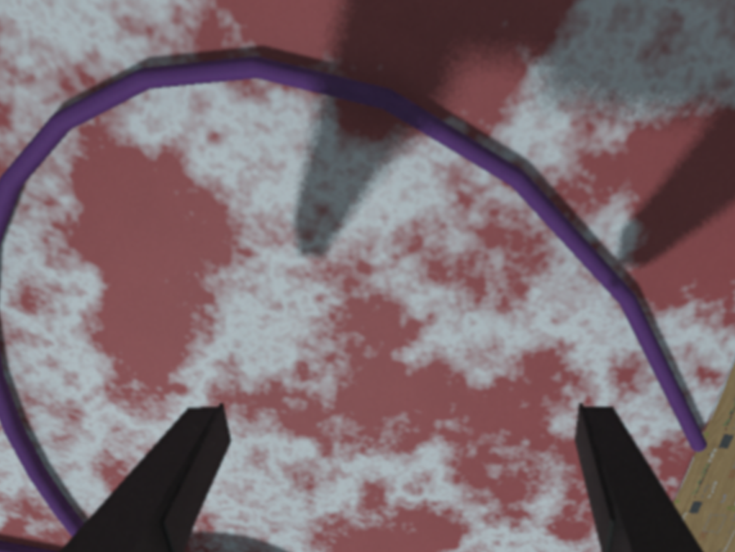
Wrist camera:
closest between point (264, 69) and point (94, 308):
Point (264, 69)
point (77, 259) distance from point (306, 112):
6.8 cm
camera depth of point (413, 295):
14.2 cm
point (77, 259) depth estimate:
15.1 cm
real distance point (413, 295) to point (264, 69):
5.9 cm
